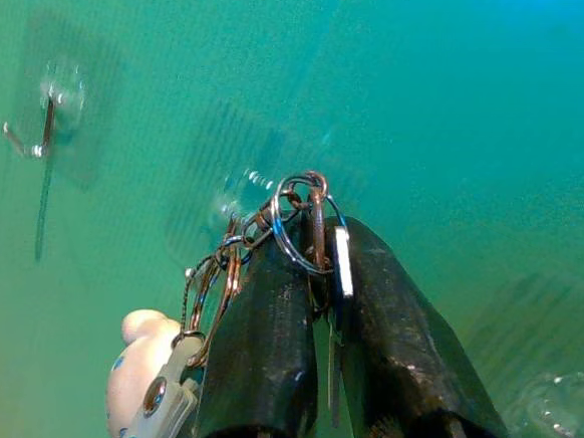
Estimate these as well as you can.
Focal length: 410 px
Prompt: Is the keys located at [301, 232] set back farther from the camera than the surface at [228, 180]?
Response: no

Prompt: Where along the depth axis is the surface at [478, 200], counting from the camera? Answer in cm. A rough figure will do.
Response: ~10 centimetres

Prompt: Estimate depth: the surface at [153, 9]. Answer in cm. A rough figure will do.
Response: ~14 centimetres

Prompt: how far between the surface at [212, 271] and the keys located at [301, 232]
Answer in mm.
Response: ~44 millimetres

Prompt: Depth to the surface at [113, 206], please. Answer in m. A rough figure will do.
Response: ~0.17 metres

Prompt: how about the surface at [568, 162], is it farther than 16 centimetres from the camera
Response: no

